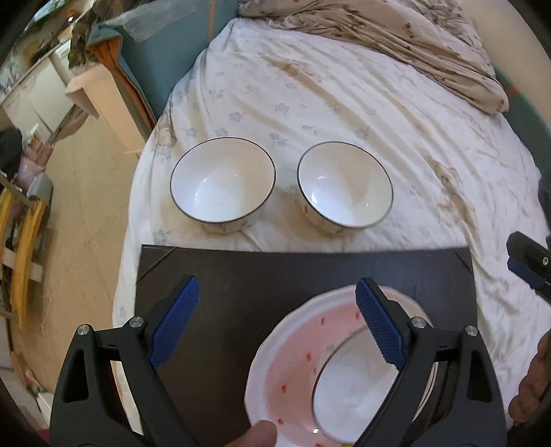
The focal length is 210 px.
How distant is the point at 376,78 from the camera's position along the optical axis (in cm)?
40.9

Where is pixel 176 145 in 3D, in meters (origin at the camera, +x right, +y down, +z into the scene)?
(-0.152, -0.114, 0.279)

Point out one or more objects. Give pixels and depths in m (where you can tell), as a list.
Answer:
- crumpled beige blanket (396,38)
- white dark-rimmed bowl (348,389)
- black board (258,275): 0.222 m
- pink strawberry plate (293,361): 0.166 m

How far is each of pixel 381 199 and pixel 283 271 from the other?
14.1cm

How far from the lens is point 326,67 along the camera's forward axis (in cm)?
41.0

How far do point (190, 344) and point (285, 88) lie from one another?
0.430 meters

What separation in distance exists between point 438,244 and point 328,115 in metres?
0.276

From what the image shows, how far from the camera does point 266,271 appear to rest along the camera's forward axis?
22.5cm

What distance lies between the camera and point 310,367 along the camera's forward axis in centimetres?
16.7

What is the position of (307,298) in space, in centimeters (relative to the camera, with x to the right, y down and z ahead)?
(3.2, 8.4, 21.5)

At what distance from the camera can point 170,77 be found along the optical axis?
0.308 m

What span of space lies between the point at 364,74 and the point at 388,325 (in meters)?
0.572

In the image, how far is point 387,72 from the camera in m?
0.437

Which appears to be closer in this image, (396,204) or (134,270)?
(134,270)

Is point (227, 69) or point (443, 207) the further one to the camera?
point (227, 69)

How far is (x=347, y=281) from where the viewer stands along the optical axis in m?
0.225

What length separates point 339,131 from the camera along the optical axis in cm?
31.6

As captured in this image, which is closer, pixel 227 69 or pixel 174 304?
pixel 174 304
